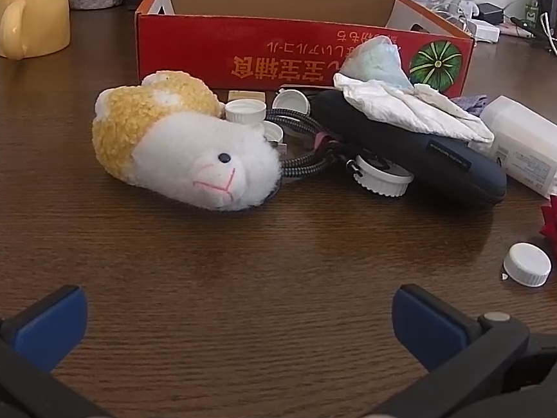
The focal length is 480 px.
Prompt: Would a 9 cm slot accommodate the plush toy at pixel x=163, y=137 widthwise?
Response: no

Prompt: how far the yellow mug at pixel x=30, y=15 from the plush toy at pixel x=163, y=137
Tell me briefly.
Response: About 33 cm, straight-line.

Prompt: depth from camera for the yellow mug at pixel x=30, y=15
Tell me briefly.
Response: Roughly 48 cm.

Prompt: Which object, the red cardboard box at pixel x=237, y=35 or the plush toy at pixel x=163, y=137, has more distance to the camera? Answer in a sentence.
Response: The red cardboard box is further away.

